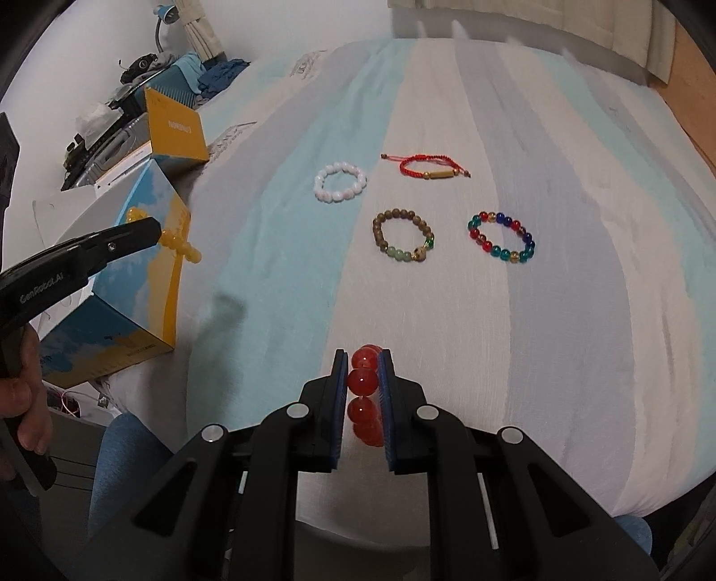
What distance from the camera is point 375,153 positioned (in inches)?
13.63

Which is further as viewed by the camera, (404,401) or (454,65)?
(454,65)

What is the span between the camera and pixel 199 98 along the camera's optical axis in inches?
32.57

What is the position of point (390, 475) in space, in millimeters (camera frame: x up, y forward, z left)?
(-131, 164, -18)

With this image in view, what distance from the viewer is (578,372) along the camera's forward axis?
170 mm

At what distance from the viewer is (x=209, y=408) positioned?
205 millimetres

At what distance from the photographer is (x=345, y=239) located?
0.883 feet

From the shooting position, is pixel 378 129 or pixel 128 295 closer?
pixel 128 295

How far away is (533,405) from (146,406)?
1.237ft

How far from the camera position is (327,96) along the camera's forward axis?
522 millimetres

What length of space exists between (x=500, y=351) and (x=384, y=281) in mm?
114

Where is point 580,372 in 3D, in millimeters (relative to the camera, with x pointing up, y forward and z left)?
(-68, 170, -179)

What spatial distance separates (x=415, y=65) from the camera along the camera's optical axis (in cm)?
57.9

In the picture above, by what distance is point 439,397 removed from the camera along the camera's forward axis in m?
0.186

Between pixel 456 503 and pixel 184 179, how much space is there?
59.5 centimetres

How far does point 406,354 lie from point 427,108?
17.80 inches

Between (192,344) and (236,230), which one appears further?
(236,230)

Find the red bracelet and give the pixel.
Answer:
(364, 380)
